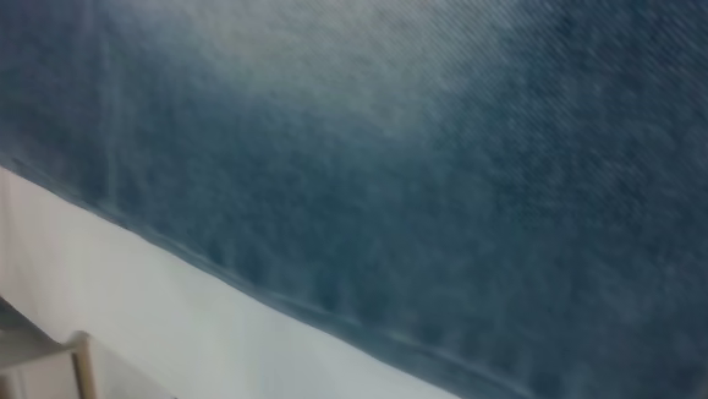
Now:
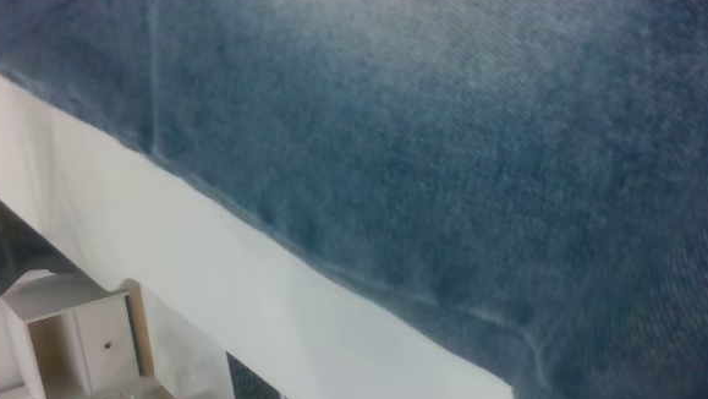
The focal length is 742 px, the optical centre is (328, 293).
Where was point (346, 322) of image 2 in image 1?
[288, 359]
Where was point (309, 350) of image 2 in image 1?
[255, 387]
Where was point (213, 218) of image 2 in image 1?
[164, 266]
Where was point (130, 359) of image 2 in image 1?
out of view
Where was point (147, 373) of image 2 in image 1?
out of view
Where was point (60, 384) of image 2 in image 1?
out of view
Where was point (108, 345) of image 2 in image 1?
out of view
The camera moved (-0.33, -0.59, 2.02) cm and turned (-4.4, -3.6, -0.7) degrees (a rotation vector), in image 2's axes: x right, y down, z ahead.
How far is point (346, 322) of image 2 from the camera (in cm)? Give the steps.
In image 1: (288, 359)
Lens distortion: small
Without the rotation = (288, 359) rotated by (4.4, 3.6, 0.7) degrees = (334, 302)
Disparity in y = 302 - 322 = -20 px
Pixels from centre = 302 - 293 = 9 px
Depth = (focal length * move down - pixels from centre * move ahead) / disparity = (742 * (-0.59) - 9 * 2.02) / (-20) = (-437.78 - 18.18) / (-20) = -455.96 / (-20) = 22.8 cm
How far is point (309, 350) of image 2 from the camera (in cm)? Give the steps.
In image 1: (255, 387)
Lens distortion: small
Without the rotation = (255, 387) rotated by (4.4, 3.6, 0.7) degrees = (301, 329)
Disparity in y = 329 - 350 = -21 px
Pixels from centre = 329 - 293 = 36 px
Depth = (focal length * move down - pixels from centre * move ahead) / disparity = (742 * (-0.59) - 36 * 2.02) / (-21) = (-437.78 - 72.72) / (-21) = -510.5 / (-21) = 24.3 cm
